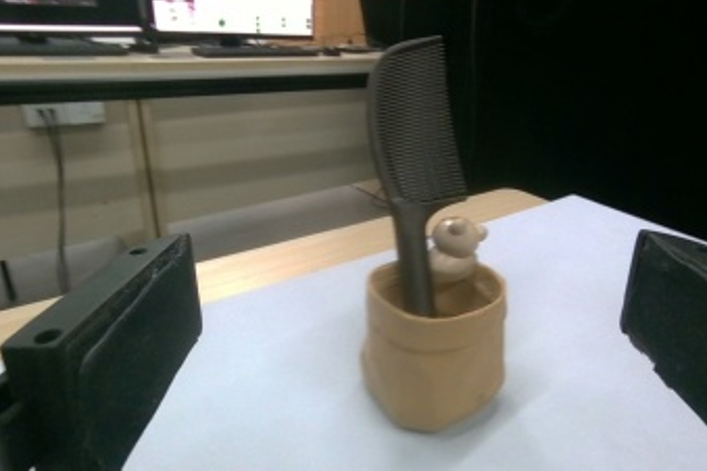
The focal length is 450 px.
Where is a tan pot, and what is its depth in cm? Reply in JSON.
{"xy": [430, 357], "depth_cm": 22.0}
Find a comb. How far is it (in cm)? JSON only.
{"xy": [411, 142], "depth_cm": 25.5}
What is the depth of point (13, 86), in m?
0.773
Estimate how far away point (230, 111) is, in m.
1.381
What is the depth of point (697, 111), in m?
0.823
